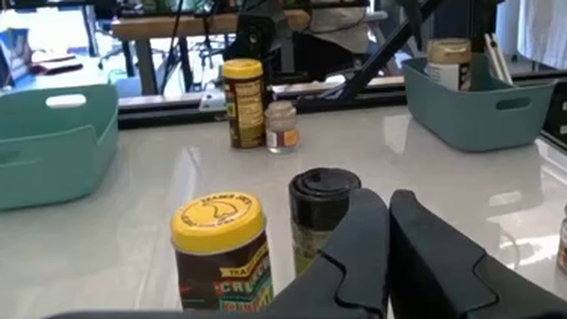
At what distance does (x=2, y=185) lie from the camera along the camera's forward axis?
1.751 ft

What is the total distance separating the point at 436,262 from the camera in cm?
7.0

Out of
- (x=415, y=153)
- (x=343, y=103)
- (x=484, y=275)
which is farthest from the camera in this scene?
(x=343, y=103)

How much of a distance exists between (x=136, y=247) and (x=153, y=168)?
0.576 feet

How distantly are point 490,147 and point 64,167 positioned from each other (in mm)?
510

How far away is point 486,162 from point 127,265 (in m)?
0.432

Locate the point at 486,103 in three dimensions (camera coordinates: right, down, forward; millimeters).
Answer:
(254, -70, 587)

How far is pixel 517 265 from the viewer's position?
41.0cm

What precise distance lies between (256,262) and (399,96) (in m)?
0.618

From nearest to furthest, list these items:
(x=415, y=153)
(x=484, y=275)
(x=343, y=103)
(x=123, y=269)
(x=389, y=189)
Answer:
(x=484, y=275) < (x=123, y=269) < (x=389, y=189) < (x=415, y=153) < (x=343, y=103)

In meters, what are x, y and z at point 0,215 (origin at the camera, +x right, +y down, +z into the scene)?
(-0.304, 0.060, 0.567)

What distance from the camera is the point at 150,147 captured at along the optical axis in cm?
71.2

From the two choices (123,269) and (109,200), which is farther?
(109,200)

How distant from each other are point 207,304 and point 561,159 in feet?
1.701

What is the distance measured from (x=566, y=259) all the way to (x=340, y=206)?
225 mm

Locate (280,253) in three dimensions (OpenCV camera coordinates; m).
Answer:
(-0.001, 0.085, 0.456)

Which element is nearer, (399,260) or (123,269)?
(399,260)

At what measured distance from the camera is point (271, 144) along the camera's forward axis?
0.670 meters

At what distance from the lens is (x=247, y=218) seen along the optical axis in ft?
0.850

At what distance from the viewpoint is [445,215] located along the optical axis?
50.3cm

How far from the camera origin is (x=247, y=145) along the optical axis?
67.9 cm

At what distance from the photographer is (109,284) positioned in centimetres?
44.1

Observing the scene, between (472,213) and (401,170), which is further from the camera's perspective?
(401,170)
